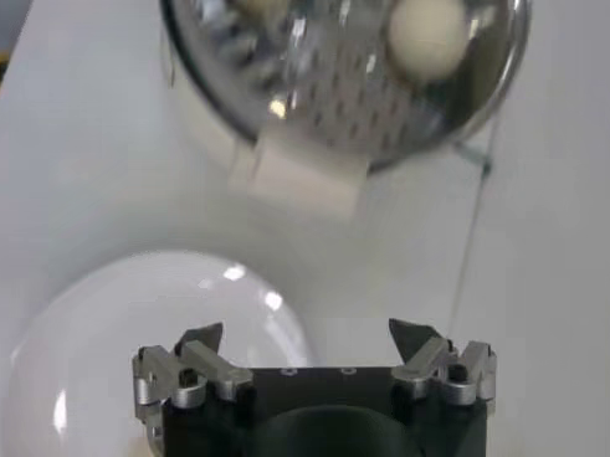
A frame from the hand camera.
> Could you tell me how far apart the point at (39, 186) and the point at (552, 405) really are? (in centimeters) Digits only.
75.7
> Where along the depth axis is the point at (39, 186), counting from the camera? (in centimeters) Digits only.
39.5
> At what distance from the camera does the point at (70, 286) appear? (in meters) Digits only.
0.402
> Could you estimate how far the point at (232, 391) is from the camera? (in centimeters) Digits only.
14.7
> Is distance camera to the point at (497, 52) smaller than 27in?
Yes.
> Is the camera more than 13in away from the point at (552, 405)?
Yes.
